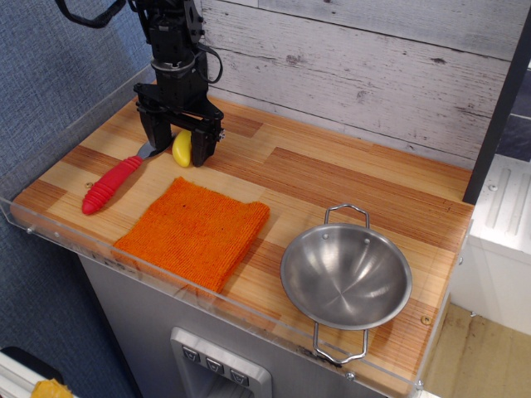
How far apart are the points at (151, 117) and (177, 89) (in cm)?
5.6
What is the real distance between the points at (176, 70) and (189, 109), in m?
0.046
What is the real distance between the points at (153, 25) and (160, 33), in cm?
1.0
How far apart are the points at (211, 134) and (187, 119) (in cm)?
3.2
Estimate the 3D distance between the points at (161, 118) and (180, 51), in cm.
9.1
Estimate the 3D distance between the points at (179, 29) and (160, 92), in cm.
7.1
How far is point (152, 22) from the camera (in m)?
0.454
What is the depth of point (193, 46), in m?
0.449
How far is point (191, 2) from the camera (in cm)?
42.4
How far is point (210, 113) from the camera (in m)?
0.481
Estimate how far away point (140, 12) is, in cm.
42.6
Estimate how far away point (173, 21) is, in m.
0.444
